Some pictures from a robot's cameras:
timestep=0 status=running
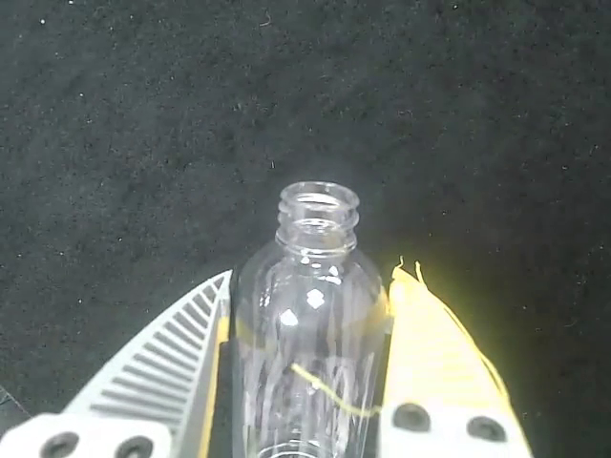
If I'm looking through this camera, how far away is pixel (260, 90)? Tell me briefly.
Pixel (260, 90) has a depth from the camera of 0.203 m.

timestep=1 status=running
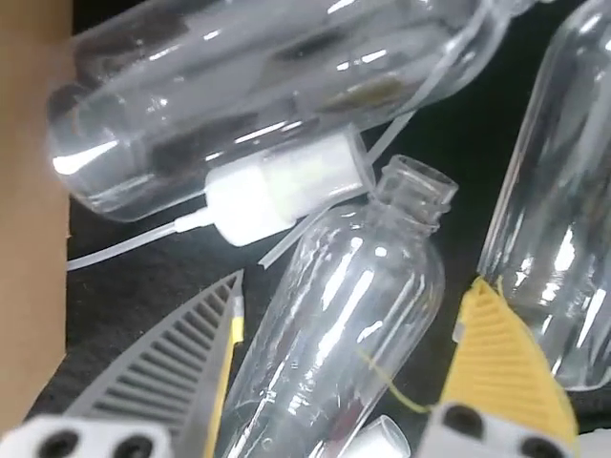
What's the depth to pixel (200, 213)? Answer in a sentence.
From the look of it, pixel (200, 213) is 0.131 m from the camera.

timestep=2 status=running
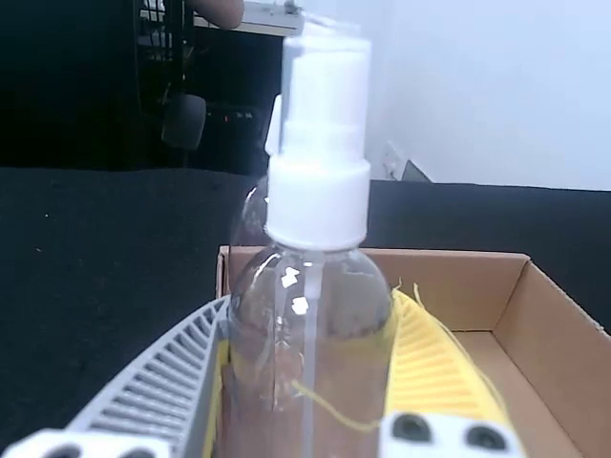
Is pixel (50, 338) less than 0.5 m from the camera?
yes

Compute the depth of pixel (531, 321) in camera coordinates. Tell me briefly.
Pixel (531, 321) sits 0.216 m from the camera.

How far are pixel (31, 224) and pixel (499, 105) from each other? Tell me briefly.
The distance separating pixel (31, 224) and pixel (499, 105) is roughly 0.923 m.

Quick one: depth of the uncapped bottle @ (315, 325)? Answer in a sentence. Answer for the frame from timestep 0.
The range from the camera to the uncapped bottle @ (315, 325) is 0.110 m.

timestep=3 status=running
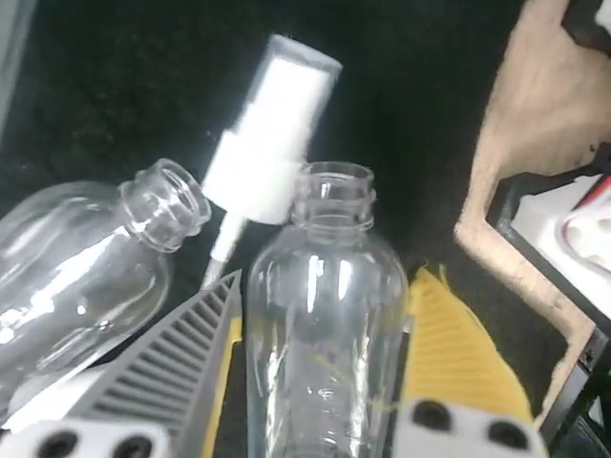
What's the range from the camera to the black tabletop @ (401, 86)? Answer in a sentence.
Relative to the camera, the black tabletop @ (401, 86) sits at a depth of 0.120 m.

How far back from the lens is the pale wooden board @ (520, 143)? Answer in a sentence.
The range from the camera to the pale wooden board @ (520, 143) is 0.126 m.

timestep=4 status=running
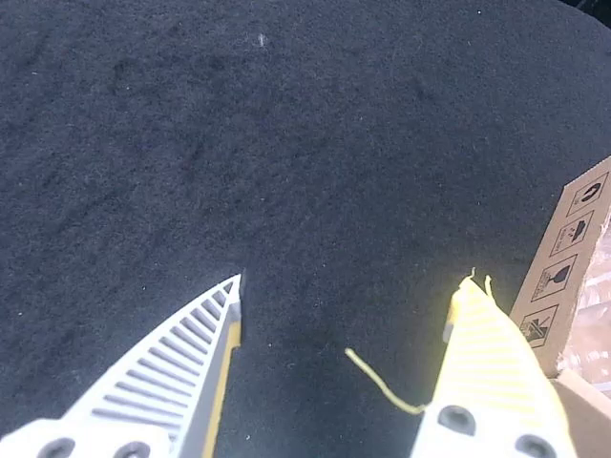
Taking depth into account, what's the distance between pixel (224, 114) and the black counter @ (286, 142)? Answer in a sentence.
The segment joining pixel (224, 114) and the black counter @ (286, 142) has a length of 0.037 m.

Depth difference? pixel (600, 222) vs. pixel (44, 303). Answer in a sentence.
How much farther pixel (600, 222) is than pixel (44, 303) from the camera: 0.033 m.

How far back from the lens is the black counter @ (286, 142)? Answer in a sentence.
The range from the camera to the black counter @ (286, 142) is 0.236 m.

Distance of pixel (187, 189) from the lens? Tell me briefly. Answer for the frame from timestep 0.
The camera's distance to pixel (187, 189) comes out to 0.211 m.

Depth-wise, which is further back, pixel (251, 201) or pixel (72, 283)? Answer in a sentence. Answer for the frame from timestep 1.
Between pixel (251, 201) and pixel (72, 283), the greater distance from the camera belongs to pixel (72, 283).

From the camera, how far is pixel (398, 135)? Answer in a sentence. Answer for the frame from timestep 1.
Seen from the camera, pixel (398, 135) lies at a depth of 0.130 m.

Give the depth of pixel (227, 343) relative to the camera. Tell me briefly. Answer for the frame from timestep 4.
The depth of pixel (227, 343) is 0.108 m.

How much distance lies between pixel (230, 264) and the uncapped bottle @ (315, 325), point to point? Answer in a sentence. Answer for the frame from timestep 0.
In the real scene, pixel (230, 264) and the uncapped bottle @ (315, 325) are separated by 0.110 m, point to point.

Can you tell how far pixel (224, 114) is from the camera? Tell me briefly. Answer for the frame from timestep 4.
Along the camera's viewing axis, pixel (224, 114) is 0.234 m out.

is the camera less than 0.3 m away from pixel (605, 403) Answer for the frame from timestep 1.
yes

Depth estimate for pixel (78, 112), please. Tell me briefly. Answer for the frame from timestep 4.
The camera sees pixel (78, 112) at a depth of 0.216 m.

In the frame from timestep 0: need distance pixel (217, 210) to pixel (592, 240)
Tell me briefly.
distance from pixel (217, 210) to pixel (592, 240) is roughly 0.177 m

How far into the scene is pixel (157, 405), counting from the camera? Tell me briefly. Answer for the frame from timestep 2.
The camera is separated from pixel (157, 405) by 0.084 m.

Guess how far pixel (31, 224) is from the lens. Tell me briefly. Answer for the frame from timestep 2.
Pixel (31, 224) sits 0.286 m from the camera.

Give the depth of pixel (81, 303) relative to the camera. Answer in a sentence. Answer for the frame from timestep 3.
From the look of it, pixel (81, 303) is 0.111 m from the camera.

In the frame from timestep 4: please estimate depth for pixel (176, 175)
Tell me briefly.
The z-distance from the camera to pixel (176, 175) is 0.214 m.

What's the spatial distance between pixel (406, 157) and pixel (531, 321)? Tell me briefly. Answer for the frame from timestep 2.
Between pixel (406, 157) and pixel (531, 321), the distance is 1.152 m.

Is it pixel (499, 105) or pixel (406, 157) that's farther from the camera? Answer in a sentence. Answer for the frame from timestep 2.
Of pixel (499, 105) and pixel (406, 157), the one with the larger depth is pixel (406, 157).

